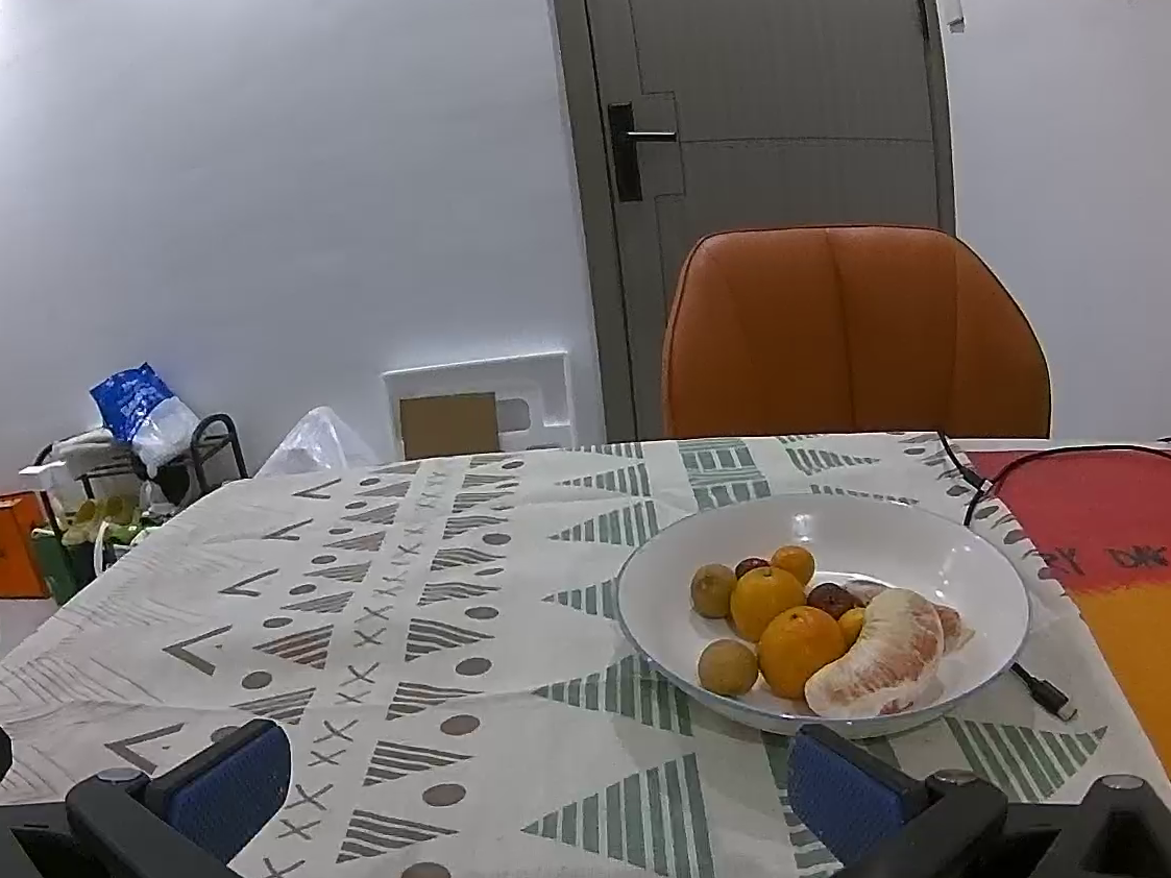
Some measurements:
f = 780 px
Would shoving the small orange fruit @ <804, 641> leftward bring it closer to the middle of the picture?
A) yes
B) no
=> A) yes
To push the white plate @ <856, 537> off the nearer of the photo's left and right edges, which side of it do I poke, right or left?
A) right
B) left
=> B) left
